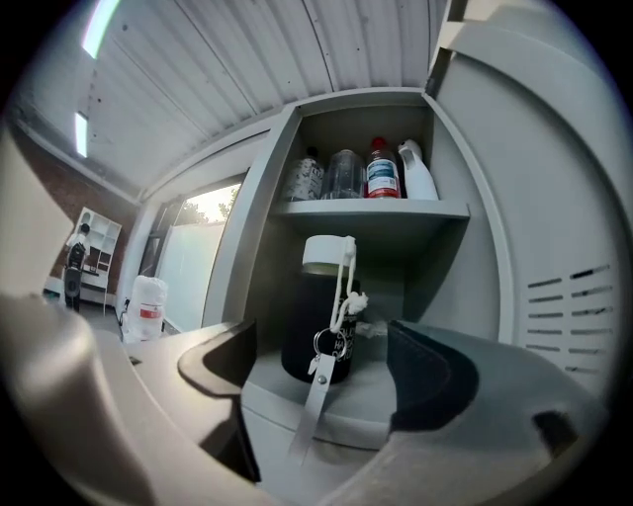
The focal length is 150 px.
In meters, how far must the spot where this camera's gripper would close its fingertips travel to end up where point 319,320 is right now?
0.028

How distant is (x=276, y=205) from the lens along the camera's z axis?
22.2 centimetres

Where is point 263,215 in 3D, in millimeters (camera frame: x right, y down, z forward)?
(-66, -39, 175)

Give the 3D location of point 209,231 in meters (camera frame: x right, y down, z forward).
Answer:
(-1.098, -0.161, 1.312)

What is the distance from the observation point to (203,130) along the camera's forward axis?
3.851 ft

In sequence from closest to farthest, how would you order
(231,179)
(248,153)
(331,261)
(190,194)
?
(331,261), (248,153), (231,179), (190,194)

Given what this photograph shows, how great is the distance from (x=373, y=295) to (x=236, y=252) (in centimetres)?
42.9

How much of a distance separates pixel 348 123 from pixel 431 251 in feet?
1.015

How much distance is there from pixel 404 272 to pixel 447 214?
339mm

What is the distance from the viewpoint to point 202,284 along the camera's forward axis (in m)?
1.101

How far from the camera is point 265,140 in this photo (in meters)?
0.206

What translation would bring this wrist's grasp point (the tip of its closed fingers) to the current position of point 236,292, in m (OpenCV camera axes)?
(-0.077, -0.007, 0.034)

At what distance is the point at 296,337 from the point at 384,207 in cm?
17.5

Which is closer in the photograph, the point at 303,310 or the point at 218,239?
the point at 303,310

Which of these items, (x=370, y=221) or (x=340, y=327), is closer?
(x=340, y=327)

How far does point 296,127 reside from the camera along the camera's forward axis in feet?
0.756

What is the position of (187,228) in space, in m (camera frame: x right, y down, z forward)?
(-1.635, -0.237, 1.514)

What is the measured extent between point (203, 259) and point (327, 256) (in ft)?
4.965

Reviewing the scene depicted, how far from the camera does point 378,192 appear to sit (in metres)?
0.233

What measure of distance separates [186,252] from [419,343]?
2002mm

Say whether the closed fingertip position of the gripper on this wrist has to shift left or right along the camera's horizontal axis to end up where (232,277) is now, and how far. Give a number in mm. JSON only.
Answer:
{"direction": "left", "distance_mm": 80}

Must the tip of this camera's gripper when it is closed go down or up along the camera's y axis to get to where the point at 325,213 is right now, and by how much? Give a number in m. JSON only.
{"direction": "up", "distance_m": 0.098}

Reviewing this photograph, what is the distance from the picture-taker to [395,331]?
7.0cm

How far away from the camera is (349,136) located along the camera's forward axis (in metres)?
0.282

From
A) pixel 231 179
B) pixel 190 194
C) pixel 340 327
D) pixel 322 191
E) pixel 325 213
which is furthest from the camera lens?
pixel 190 194

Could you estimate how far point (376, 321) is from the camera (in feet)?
1.327

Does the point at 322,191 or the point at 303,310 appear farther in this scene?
the point at 322,191
